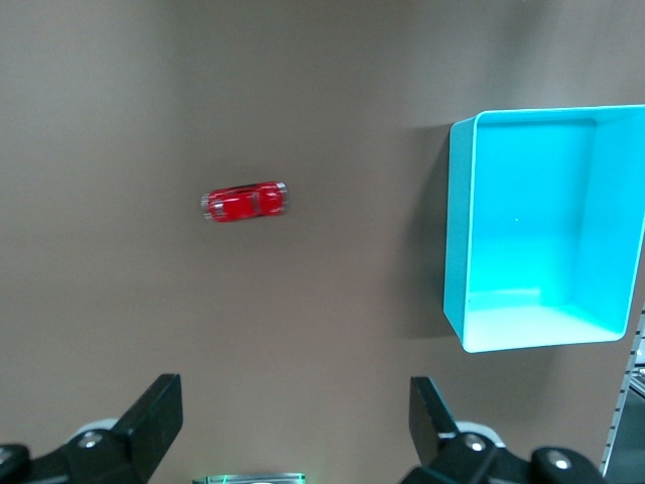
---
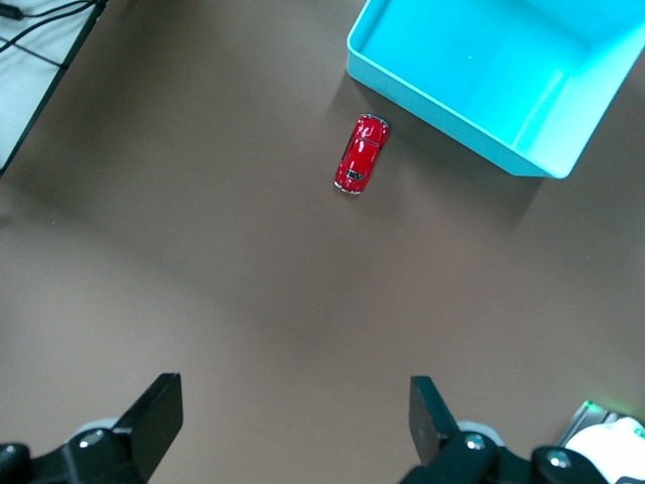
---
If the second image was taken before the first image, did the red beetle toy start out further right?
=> yes
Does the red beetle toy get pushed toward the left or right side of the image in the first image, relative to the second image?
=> left
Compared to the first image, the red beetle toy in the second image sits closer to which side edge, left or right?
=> right
